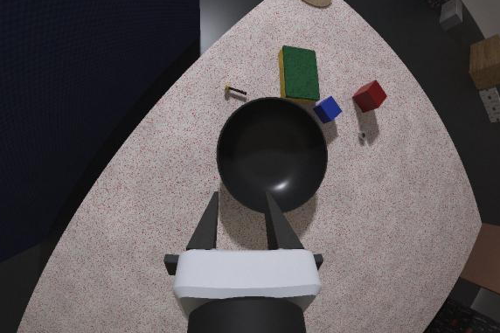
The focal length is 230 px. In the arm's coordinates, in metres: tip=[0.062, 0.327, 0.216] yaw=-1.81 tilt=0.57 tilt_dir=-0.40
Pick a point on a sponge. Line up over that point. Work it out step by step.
Sponge: pixel (298, 75)
Where the gripper would land: (225, 183)
Offset right in the image: about 0.123 m
Offset up in the image: about 0.177 m
Image right, in the arm's axes = (cos(yaw), sin(yaw)) = (cos(-1.81), sin(-1.81)) = (-0.237, -0.972)
Image up, in the arm's axes = (-sin(yaw), cos(yaw)) = (0.972, -0.237)
Move = offset right * image right + offset up * image up = 0.123 * (-0.237, -0.972) + 0.177 * (0.972, -0.237) = (0.143, -0.162) m
Target = tip + move = (0.062, 0.327) + (0.143, -0.162) = (0.205, 0.165) m
Length of the move = sqrt(0.143^2 + (-0.162)^2) = 0.216 m
Lined up to begin with (within 0.02 m)? 0.216 >= 0.02, so no
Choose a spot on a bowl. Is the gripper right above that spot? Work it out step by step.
Bowl: pixel (272, 154)
Where the gripper would land: (225, 183)
Offset right in the image: about 0.081 m
Offset up in the image: about 0.044 m
Image right, in the arm's axes = (cos(yaw), sin(yaw)) = (cos(-1.81), sin(-1.81)) = (-0.237, -0.972)
Image up, in the arm's axes = (-sin(yaw), cos(yaw)) = (0.972, -0.237)
Move = offset right * image right + offset up * image up = 0.081 * (-0.237, -0.972) + 0.044 * (0.972, -0.237) = (0.024, -0.089) m
Target = tip + move = (0.062, 0.327) + (0.024, -0.089) = (0.086, 0.238) m
Length of the move = sqrt(0.024^2 + (-0.089)^2) = 0.092 m
Lined up (within 0.02 m)? 0.092 >= 0.02, so no
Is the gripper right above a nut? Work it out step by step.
Nut: pixel (364, 135)
Where the gripper would land: (225, 183)
Offset right in the image: about 0.278 m
Offset up in the image: about 0.087 m
Image right, in the arm's axes = (cos(yaw), sin(yaw)) = (cos(-1.81), sin(-1.81)) = (-0.237, -0.972)
Image up, in the arm's axes = (-sin(yaw), cos(yaw)) = (0.972, -0.237)
Move = offset right * image right + offset up * image up = 0.278 * (-0.237, -0.972) + 0.087 * (0.972, -0.237) = (0.019, -0.291) m
Target = tip + move = (0.062, 0.327) + (0.019, -0.291) = (0.081, 0.036) m
Length of the move = sqrt(0.019^2 + (-0.291)^2) = 0.292 m
Lined up (within 0.02 m)? 0.292 >= 0.02, so no
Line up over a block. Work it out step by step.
Block: pixel (327, 110)
Where the gripper would land: (225, 183)
Offset right in the image: about 0.174 m
Offset up in the image: about 0.121 m
Image right, in the arm's axes = (cos(yaw), sin(yaw)) = (cos(-1.81), sin(-1.81)) = (-0.237, -0.972)
Image up, in the arm's axes = (-sin(yaw), cos(yaw)) = (0.972, -0.237)
Move = offset right * image right + offset up * image up = 0.174 * (-0.237, -0.972) + 0.121 * (0.972, -0.237) = (0.076, -0.198) m
Target = tip + move = (0.062, 0.327) + (0.076, -0.198) = (0.138, 0.129) m
Length of the move = sqrt(0.076^2 + (-0.198)^2) = 0.212 m
Lined up to begin with (within 0.02 m)? 0.212 >= 0.02, so no
